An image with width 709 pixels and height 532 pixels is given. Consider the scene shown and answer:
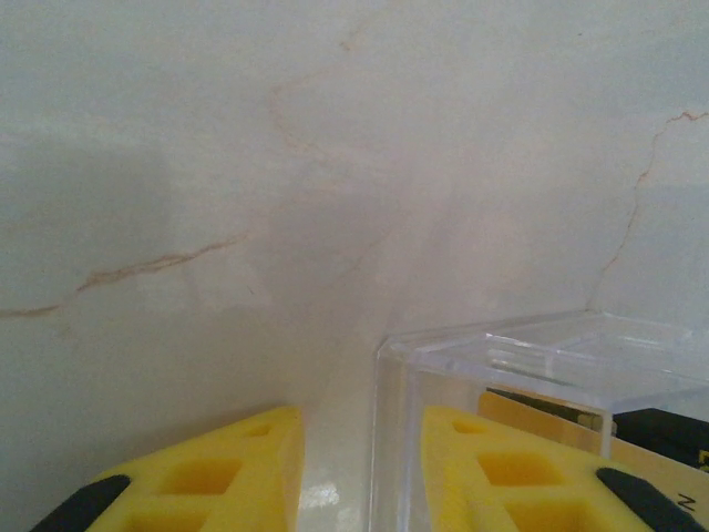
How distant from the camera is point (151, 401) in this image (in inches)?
3.10

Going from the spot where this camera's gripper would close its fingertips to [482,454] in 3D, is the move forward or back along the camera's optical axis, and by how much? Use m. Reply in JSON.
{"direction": "back", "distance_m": 0.025}

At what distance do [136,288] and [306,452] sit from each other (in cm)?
5.1

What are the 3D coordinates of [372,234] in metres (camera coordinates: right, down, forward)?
(0.004, -0.007, 0.100)

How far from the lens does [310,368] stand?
0.312ft

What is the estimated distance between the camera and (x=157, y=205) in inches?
2.99

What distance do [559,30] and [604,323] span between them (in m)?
0.099

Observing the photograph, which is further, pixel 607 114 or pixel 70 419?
pixel 607 114

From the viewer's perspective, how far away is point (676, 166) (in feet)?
0.566

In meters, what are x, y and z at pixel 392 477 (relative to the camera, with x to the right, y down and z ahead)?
(0.010, 0.054, 0.110)

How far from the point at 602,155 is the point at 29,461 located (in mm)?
169

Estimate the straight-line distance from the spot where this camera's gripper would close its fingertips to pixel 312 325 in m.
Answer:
0.024

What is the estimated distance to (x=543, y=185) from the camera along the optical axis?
0.427 ft

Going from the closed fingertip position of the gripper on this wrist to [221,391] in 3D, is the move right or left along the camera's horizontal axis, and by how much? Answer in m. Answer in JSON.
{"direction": "left", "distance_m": 0.028}

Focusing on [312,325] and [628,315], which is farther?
[628,315]

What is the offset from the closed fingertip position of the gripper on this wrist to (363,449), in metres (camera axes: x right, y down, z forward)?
(0.001, 0.010, 0.012)

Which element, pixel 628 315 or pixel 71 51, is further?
pixel 628 315

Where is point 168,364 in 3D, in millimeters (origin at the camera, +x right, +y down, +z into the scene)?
(-34, 18, 80)

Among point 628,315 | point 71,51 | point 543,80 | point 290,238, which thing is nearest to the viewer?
point 71,51

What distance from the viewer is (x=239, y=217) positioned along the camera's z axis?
0.084 m

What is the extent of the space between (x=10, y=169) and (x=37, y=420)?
4.0cm

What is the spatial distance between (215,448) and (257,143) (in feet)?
0.182

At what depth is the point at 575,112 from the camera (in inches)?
5.30

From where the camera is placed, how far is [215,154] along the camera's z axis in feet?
0.263

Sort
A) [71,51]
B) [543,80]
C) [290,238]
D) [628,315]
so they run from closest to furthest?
1. [71,51]
2. [290,238]
3. [543,80]
4. [628,315]

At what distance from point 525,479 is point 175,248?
7.1cm

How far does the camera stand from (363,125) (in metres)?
0.096
